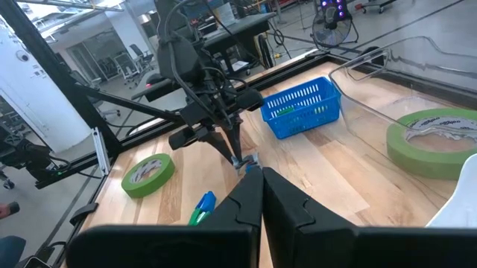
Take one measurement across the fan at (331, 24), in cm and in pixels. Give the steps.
Actual size ≈ 57.1 cm
Opposite edges: (313, 24), (353, 24)
Size in the image = 353 - 313 = 40 px
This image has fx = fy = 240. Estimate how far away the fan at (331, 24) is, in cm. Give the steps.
Depth = focal length · actual size / size in the image = 240 · 57.1 / 40 = 342.6 cm
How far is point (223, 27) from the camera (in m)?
1.205
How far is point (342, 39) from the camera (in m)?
3.409
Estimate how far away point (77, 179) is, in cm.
284.0
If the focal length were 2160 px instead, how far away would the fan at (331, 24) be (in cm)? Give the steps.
Depth = focal length · actual size / size in the image = 2160 · 57.1 / 40 = 3083.4 cm
